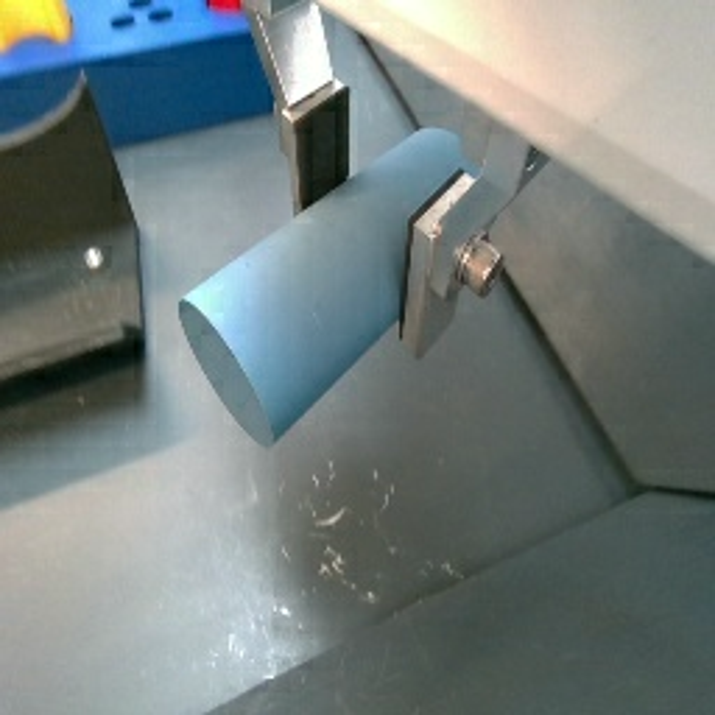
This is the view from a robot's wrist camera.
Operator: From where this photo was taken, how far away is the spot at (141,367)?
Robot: ~22.9 centimeters
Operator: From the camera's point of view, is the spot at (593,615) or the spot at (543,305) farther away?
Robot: the spot at (543,305)
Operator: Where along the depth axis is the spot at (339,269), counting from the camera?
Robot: ~12.2 centimeters
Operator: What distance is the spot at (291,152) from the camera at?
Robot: ~13.8 centimeters
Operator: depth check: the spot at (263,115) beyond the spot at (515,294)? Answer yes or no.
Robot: yes
